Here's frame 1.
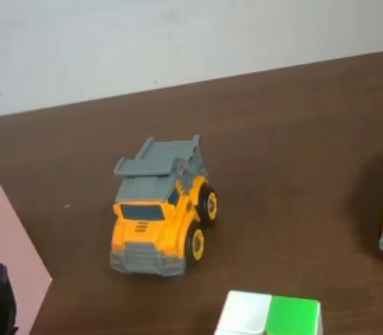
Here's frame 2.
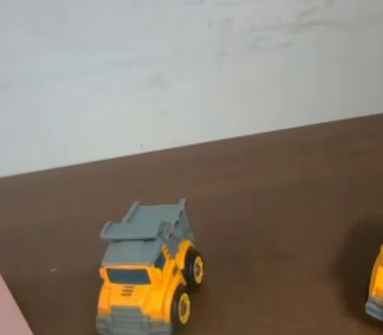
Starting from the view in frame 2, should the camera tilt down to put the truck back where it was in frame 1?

Yes.

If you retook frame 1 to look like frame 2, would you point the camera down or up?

Up.

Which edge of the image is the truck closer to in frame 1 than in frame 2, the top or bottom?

Top.

